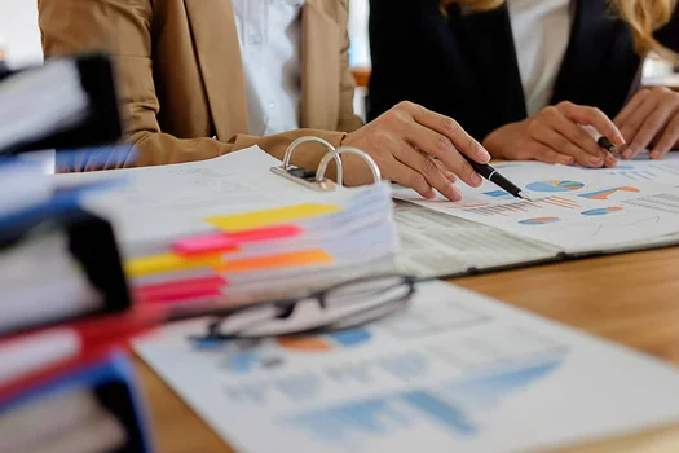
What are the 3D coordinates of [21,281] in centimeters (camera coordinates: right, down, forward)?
(-11, 2, 28)

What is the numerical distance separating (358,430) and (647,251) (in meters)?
0.36

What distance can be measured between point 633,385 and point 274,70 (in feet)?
3.38

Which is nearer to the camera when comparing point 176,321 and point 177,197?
point 176,321

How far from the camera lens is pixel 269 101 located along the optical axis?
1257 mm

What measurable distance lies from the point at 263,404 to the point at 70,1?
816 millimetres

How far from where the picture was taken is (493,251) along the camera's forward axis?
1.87 ft

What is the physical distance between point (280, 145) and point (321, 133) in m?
0.05

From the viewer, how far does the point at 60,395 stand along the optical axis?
0.27m

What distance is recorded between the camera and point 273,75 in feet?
4.22

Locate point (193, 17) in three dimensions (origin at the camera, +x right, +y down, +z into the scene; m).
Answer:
(-0.20, -0.29, 1.10)

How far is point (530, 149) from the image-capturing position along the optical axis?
989 millimetres

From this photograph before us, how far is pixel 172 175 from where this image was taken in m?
0.64

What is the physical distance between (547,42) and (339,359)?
116 cm

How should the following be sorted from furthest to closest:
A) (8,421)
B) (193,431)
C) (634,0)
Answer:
(634,0), (193,431), (8,421)

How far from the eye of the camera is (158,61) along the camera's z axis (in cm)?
111

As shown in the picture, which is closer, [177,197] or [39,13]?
[177,197]

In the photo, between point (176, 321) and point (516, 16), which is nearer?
point (176, 321)

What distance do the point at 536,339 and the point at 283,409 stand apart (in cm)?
14

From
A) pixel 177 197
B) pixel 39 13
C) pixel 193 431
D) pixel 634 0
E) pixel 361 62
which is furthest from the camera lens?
pixel 361 62

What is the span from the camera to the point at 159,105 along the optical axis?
1.10m

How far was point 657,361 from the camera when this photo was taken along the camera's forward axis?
0.36 m

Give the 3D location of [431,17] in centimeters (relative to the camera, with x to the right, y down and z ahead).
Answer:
(16, -36, 136)
